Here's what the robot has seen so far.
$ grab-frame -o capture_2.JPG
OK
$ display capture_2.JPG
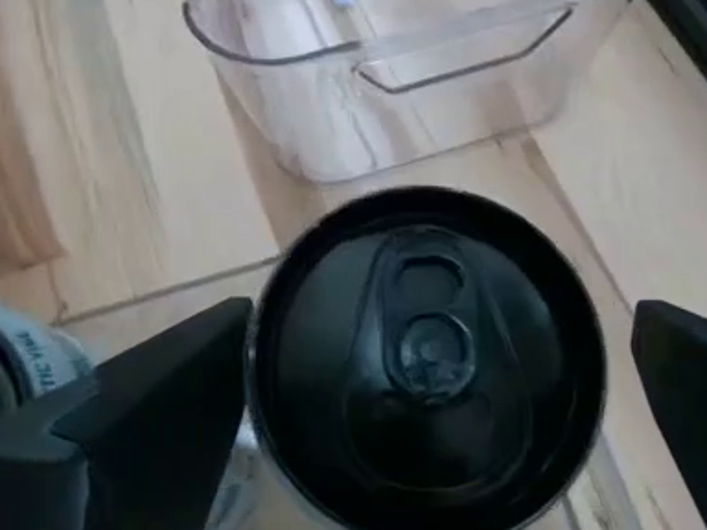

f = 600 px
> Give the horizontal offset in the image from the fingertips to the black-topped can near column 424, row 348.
left by 4 millimetres
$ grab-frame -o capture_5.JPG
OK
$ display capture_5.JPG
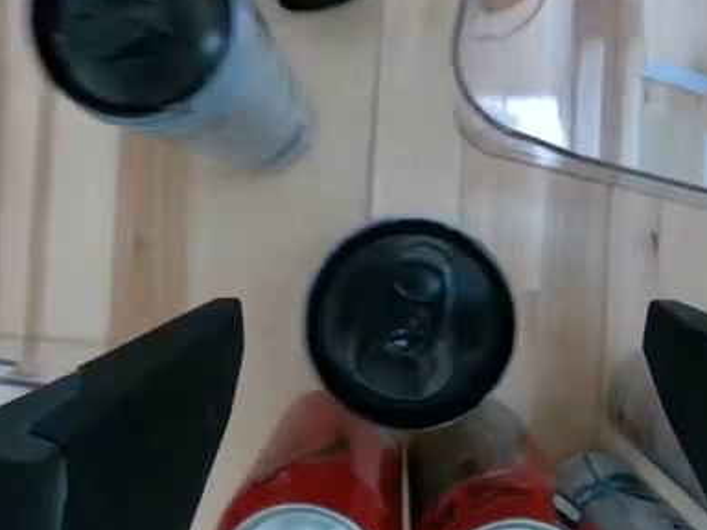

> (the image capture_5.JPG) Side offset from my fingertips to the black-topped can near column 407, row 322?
left by 6 millimetres
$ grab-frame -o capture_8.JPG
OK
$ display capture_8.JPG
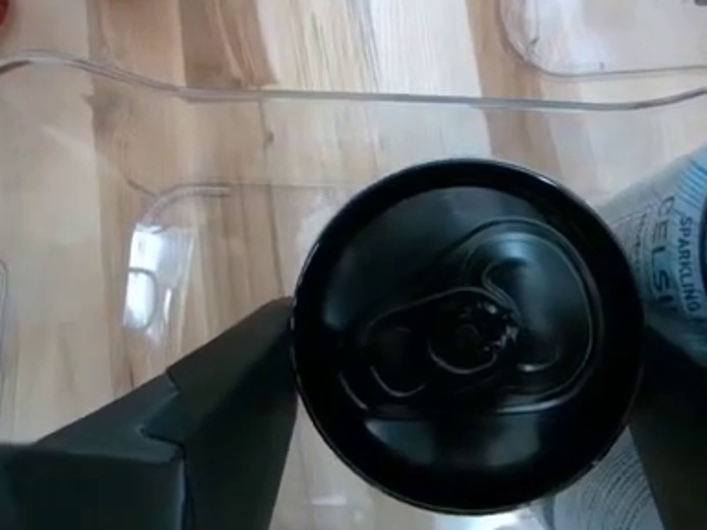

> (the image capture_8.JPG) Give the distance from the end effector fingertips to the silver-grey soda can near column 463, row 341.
21 millimetres
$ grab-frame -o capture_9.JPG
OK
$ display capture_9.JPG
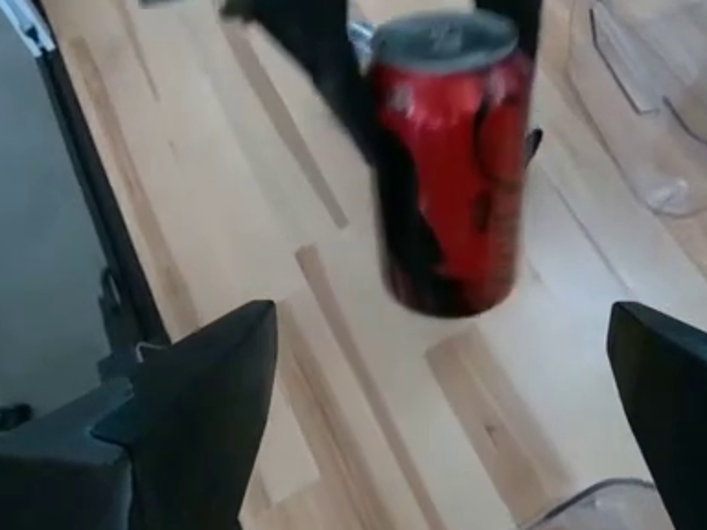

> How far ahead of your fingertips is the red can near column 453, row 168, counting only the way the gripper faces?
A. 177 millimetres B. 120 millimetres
B.
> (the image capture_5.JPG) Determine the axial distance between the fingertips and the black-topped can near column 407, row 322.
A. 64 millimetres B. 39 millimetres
B.
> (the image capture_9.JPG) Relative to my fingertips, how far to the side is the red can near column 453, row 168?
right by 14 millimetres
